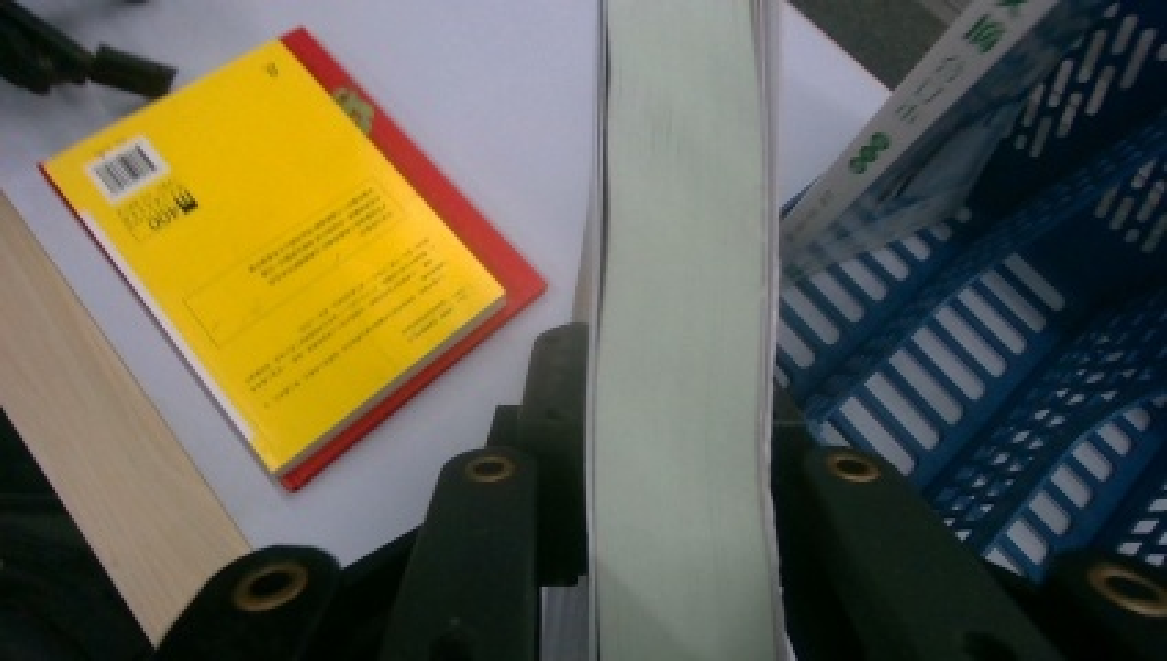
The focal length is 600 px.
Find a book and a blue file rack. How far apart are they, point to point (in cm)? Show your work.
Book: pixel (323, 274), depth ≈ 31.5 cm
Blue file rack: pixel (975, 340), depth ≈ 37.3 cm
Difference in the image plane ≈ 38.5 cm
Depth difference = 37.3 - 31.5 = 5.8 cm
Straight-line distance = √(difference in the image plane² + depth difference²) = √(38.5² + 5.8²) = 38.9 cm
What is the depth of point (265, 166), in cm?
33.2
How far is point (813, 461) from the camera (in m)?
0.074
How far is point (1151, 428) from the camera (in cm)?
36.4
